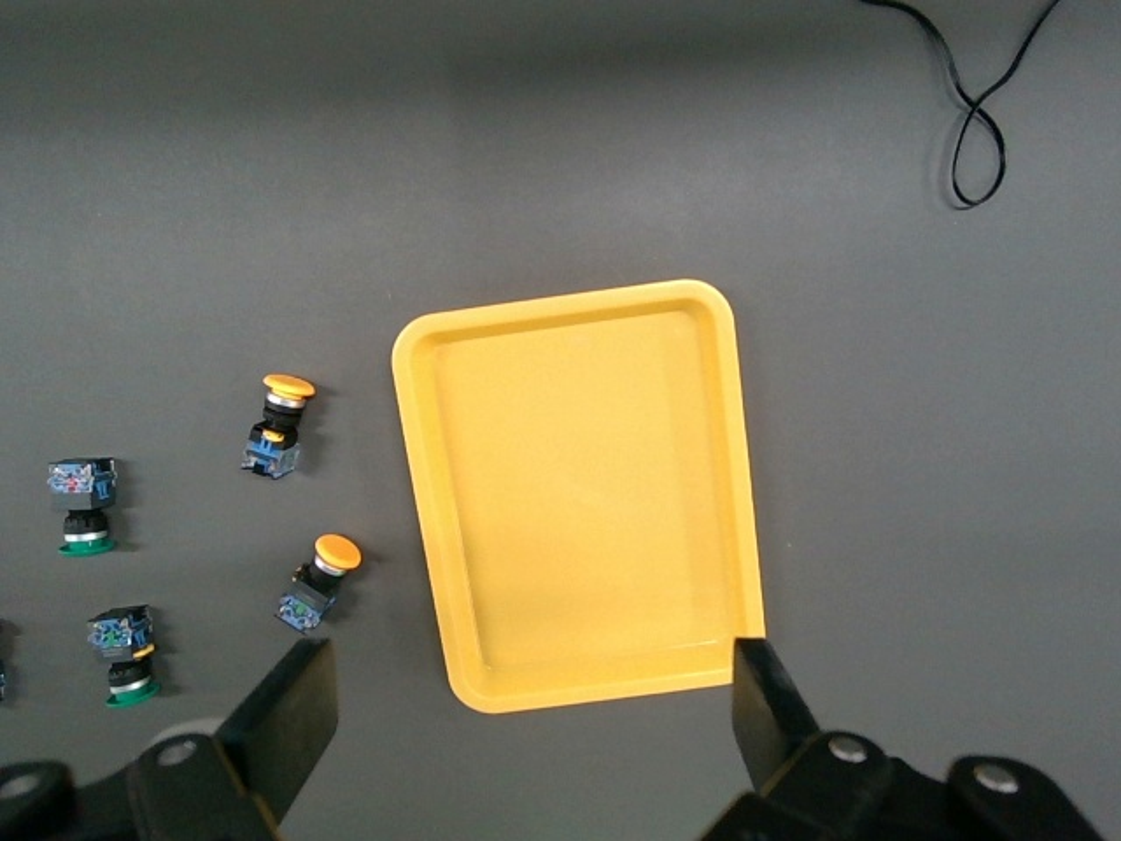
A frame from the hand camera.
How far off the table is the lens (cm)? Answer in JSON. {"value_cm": 55.5}
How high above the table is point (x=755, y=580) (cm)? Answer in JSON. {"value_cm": 2.6}
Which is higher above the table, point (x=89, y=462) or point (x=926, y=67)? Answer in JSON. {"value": "point (x=89, y=462)"}
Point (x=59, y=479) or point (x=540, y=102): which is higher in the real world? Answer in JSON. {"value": "point (x=59, y=479)"}
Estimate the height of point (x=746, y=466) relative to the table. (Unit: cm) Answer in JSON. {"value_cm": 2.7}
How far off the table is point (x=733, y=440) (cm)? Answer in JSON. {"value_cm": 2.6}
